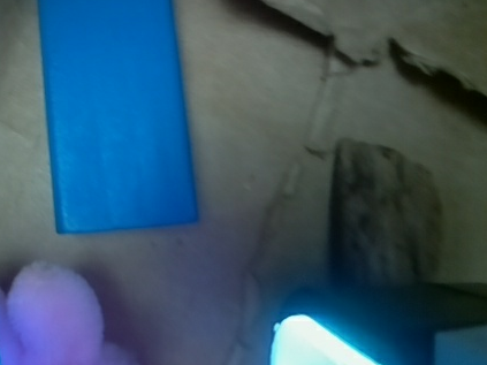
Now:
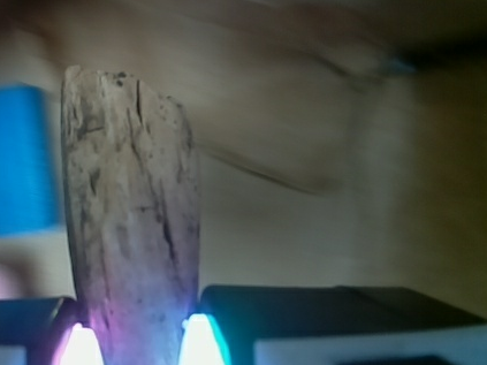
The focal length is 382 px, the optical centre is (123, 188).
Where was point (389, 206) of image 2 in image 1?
out of view
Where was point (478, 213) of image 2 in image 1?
out of view
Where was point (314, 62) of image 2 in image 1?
out of view
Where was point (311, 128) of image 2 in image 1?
out of view
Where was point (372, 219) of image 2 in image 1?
out of view
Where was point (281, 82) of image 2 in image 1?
out of view
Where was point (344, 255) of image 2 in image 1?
out of view
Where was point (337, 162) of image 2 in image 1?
out of view
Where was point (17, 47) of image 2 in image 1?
out of view
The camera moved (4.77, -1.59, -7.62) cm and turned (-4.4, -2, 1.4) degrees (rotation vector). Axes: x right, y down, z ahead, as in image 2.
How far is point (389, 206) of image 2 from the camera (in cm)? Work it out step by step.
Match in image 1: out of view, so can't triangulate
Estimated depth ≈ 15.1 cm
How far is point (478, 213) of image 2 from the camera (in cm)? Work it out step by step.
Match in image 1: out of view, so can't triangulate
Estimated depth ≈ 14.8 cm
